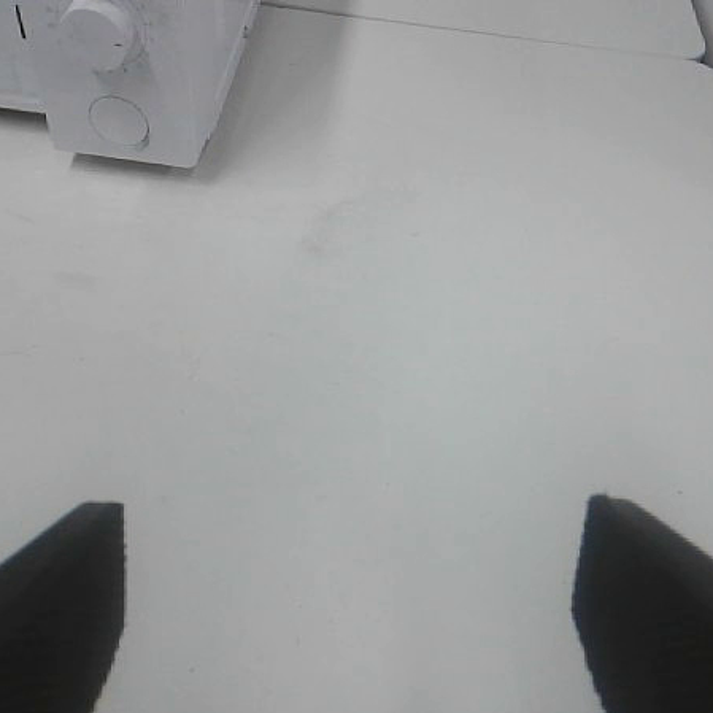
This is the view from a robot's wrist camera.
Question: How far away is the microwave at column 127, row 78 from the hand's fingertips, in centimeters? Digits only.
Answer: 41.4

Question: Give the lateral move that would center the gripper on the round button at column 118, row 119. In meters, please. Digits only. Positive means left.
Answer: +0.135

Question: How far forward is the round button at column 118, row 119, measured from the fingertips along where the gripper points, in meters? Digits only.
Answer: 0.407

